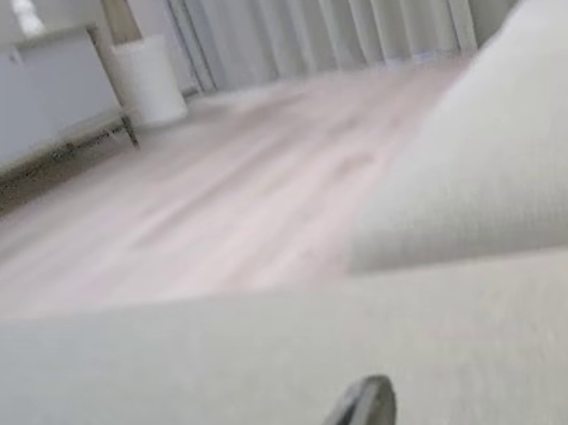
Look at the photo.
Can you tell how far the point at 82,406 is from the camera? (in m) 0.37 metres
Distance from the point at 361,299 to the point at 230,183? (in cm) 195 centimetres
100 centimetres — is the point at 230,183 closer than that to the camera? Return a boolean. False
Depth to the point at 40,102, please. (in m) 2.89 metres
